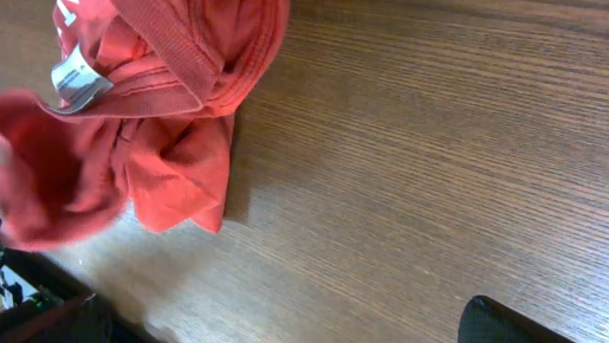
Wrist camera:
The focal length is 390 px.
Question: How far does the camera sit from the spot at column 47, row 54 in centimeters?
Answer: 34.3

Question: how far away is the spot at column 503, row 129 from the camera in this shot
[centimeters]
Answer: 18.6

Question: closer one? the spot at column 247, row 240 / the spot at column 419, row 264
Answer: spot at column 419, row 264

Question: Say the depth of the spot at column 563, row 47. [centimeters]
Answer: 16.9

